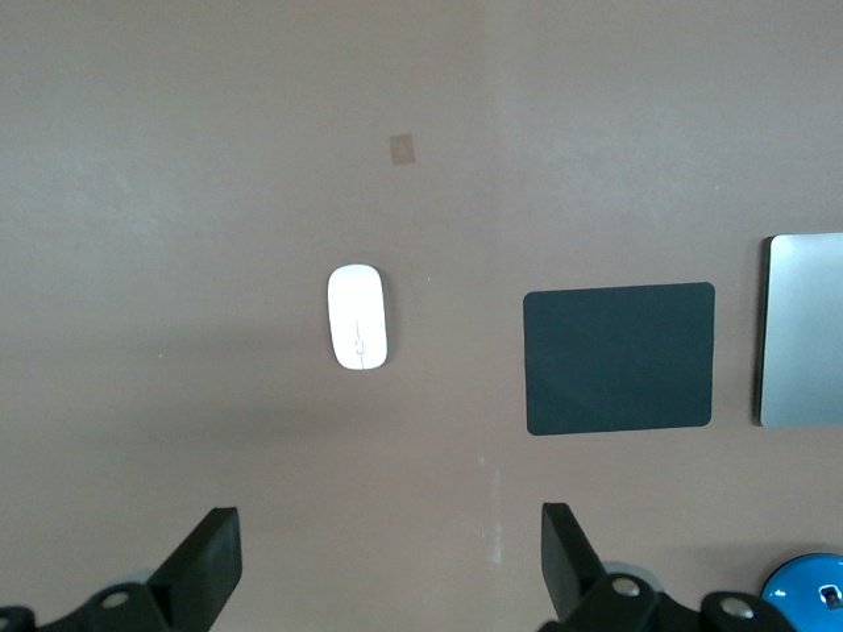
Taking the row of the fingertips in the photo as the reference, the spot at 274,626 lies below it.
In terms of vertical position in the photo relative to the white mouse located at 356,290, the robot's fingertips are further down.
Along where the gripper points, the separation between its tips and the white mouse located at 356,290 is 38.3 centimeters.
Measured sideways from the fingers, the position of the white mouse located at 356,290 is 6.4 centimeters left.
